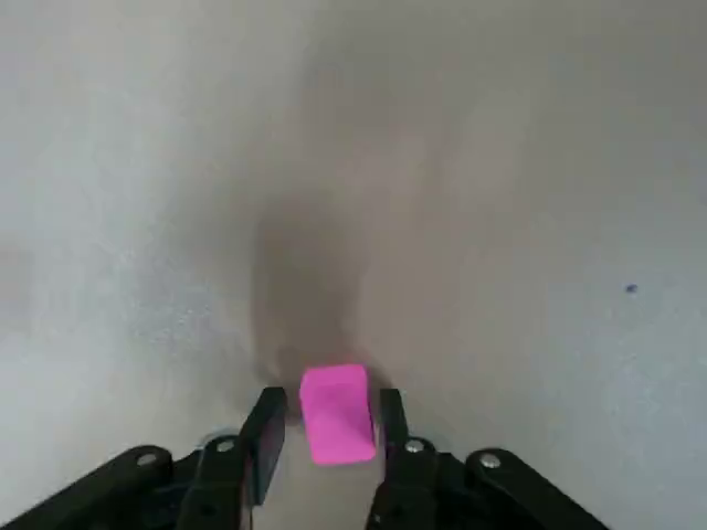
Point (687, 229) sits 0.14 m from the camera.
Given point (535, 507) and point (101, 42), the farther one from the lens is point (101, 42).
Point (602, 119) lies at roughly 0.13 m from the camera.
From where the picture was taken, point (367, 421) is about 0.15 m away.
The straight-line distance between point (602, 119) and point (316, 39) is 0.09 m.
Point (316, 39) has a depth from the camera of 0.13 m.
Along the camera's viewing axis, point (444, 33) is 0.13 m out.
